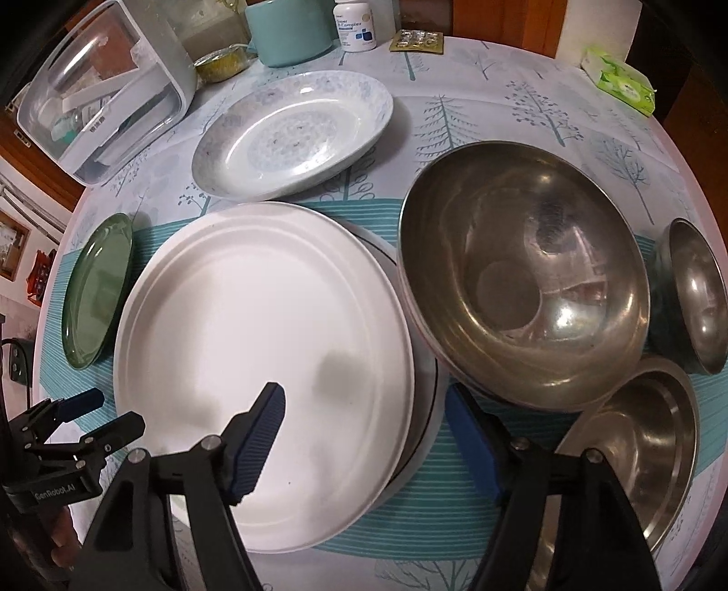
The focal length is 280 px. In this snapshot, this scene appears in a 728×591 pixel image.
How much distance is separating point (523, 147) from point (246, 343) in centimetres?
18.9

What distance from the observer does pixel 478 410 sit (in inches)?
3.56

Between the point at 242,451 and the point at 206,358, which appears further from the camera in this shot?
the point at 206,358

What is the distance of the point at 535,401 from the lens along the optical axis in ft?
0.248

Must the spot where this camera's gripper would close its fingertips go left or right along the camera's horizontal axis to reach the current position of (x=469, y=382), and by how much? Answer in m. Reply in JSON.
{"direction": "right", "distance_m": 0.031}

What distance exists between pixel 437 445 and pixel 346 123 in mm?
256

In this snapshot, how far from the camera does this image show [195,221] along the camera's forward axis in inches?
6.78

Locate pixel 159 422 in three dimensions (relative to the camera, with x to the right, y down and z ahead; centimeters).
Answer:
(-15.5, 8.2, 15.5)

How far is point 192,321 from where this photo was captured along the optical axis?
0.567 ft

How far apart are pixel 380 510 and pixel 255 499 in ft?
0.256

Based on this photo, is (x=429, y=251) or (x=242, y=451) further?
(x=429, y=251)

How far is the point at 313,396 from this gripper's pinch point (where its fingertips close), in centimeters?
3.7

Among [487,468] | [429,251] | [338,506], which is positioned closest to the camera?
[487,468]

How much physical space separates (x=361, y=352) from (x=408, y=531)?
0.363ft

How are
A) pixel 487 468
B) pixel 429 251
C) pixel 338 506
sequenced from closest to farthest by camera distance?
pixel 487 468, pixel 429 251, pixel 338 506

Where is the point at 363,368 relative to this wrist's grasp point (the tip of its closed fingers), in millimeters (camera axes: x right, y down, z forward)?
(-2, -6, 20)

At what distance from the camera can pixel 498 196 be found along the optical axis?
10.8cm

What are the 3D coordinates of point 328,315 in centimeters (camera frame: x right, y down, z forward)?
(-2.1, 0.1, 16.1)

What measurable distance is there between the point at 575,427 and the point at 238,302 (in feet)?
0.654

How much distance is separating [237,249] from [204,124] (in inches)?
9.32

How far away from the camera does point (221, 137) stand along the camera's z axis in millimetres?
203

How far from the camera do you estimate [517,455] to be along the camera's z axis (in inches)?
2.60

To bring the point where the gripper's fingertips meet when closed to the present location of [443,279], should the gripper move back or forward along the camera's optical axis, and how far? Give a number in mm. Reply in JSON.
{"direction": "back", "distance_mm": 24}

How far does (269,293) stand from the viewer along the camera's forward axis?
6.67 inches

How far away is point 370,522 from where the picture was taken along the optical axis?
12.5cm

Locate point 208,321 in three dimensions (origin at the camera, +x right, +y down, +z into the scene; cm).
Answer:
(-10.9, 0.6, 17.1)

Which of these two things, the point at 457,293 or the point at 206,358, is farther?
the point at 206,358
